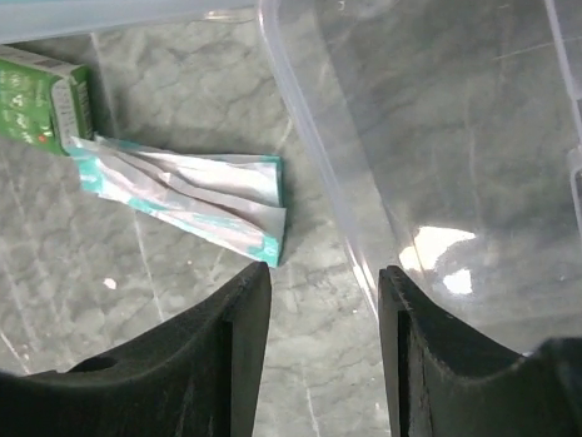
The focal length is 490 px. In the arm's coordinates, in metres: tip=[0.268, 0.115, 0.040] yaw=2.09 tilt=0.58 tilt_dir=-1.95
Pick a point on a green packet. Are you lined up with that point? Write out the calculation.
Green packet: at (4, 90)
Spot straight below the gripper: (368, 225)
Error right in the picture: about -0.137 m
Error up in the picture: about 0.041 m
Picture right, in the arm's axes = (cos(yaw), sin(yaw)) = (cos(2.09), sin(2.09)) = (-0.496, 0.868)
Picture up, in the arm's axes = (-sin(yaw), cos(yaw)) = (-0.868, -0.496)
Move = error right * picture right + error up * picture up = -0.137 * (-0.496, 0.868) + 0.041 * (-0.868, -0.496) = (0.032, -0.139) m
Target = tip + move = (0.268, 0.115) + (0.032, -0.139) = (0.300, -0.024) m
Length of the move = sqrt(0.032^2 + (-0.139)^2) = 0.143 m
Lined up (within 0.02 m)? 0.143 >= 0.02, so no
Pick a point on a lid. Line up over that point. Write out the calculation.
Lid: at (507, 88)
Spot straight below the gripper: (368, 225)
Error right in the picture: about 0.041 m
Error up in the picture: about 0.051 m
Picture right, in the arm's axes = (cos(yaw), sin(yaw)) = (cos(2.09), sin(2.09)) = (-0.496, 0.868)
Picture up, in the arm's axes = (-sin(yaw), cos(yaw)) = (-0.868, -0.496)
Move = error right * picture right + error up * picture up = 0.041 * (-0.496, 0.868) + 0.051 * (-0.868, -0.496) = (-0.065, 0.010) m
Target = tip + move = (0.268, 0.115) + (-0.065, 0.010) = (0.203, 0.125) m
Length of the move = sqrt((-0.065)^2 + 0.010^2) = 0.066 m
Lined up to begin with (within 0.02 m)? 0.066 >= 0.02, so no
